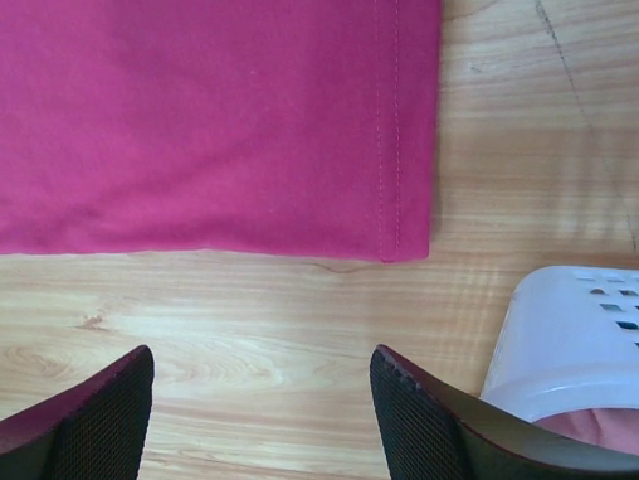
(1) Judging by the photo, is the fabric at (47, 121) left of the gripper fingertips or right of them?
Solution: left
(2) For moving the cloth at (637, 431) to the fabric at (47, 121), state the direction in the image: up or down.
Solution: up
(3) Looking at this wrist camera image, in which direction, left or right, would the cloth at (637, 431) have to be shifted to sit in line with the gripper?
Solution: left
